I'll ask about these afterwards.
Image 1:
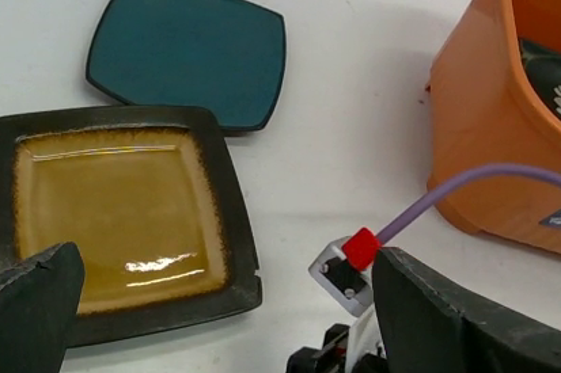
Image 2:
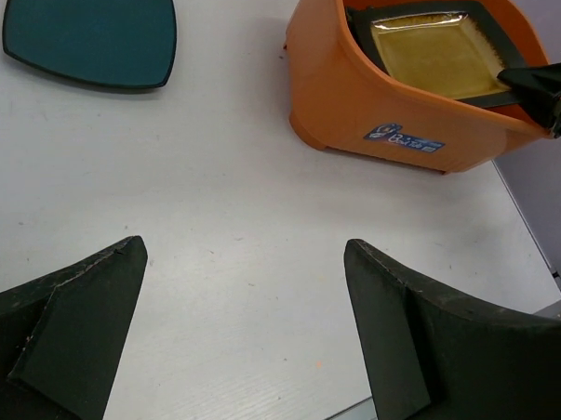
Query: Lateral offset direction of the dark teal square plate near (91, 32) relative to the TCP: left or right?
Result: Left
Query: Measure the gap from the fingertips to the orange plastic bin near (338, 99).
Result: Roughly 0.32 m
